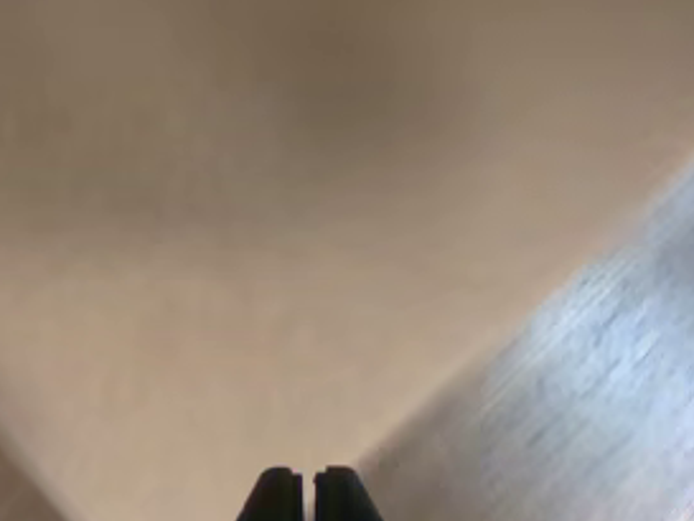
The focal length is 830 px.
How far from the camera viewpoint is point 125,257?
21.8 cm

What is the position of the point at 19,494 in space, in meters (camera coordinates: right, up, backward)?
(-0.086, -0.061, -0.216)

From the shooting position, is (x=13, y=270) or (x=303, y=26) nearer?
(x=13, y=270)

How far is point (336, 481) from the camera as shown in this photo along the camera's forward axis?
0.09 metres

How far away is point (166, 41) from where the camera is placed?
21.4 centimetres

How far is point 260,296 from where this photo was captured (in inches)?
9.25

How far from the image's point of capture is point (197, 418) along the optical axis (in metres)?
0.23

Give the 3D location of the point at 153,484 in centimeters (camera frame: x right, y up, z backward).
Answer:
(-5.4, -6.2, -23.0)

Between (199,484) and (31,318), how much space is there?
0.07 meters

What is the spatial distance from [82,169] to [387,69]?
92 millimetres

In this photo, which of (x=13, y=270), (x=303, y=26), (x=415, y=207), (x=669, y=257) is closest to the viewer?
(x=13, y=270)

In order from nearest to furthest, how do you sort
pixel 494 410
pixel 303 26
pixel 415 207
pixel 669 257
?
pixel 303 26 → pixel 415 207 → pixel 494 410 → pixel 669 257

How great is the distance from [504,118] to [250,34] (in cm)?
8.7

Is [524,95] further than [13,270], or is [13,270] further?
[524,95]

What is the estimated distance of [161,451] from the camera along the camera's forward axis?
229mm

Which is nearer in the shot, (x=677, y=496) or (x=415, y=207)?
(x=415, y=207)

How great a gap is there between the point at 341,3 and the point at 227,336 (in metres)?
0.10

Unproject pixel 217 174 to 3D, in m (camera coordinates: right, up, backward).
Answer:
(-0.036, 0.024, -0.225)

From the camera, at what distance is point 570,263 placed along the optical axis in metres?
0.28

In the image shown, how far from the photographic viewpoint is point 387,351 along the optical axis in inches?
10.04

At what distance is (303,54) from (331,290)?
0.07 meters

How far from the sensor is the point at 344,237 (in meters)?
0.24

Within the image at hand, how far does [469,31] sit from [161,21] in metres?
0.10
